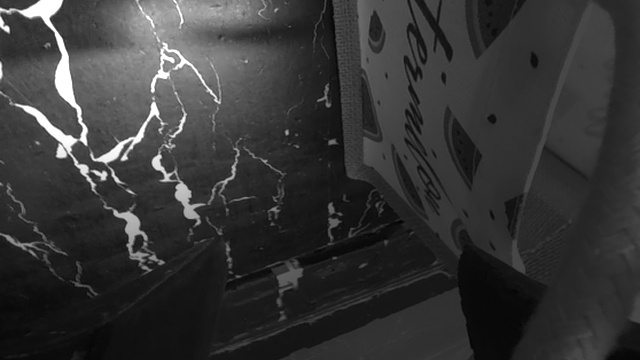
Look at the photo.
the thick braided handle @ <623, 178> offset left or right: right 4.2 centimetres
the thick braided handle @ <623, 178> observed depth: 6.4 centimetres
